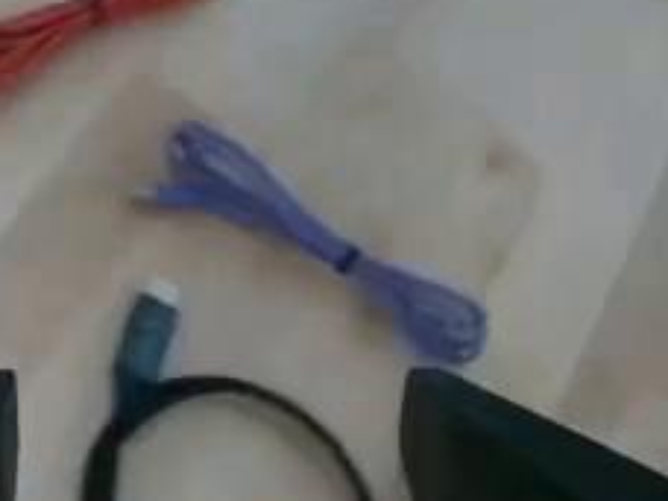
Guess how far the spot at x=314, y=227 is from the lens. Reply in plain English.
41 cm.
Depth of the spot at x=209, y=244 from the viewer? Reply in plain English.
Roughly 41 cm from the viewpoint.
I want to know how far the spot at x=232, y=60 is from the camera. Reply in plain English.
Its depth is about 45 cm.
Guess how far the spot at x=399, y=221 is from the lens. Reply in plain English.
It's roughly 45 cm from the lens.
The spot at x=569, y=235 and the spot at x=276, y=227: which of them is farther from the lens? Reply in plain English.
The spot at x=569, y=235 is the farther one.
I want to know how far the spot at x=476, y=238 is from the camera. Reply in plain English.
That's 46 cm.
In the actual world, the spot at x=314, y=227 is how far from the spot at x=209, y=244? Reply in plain English.
Close to 5 cm.
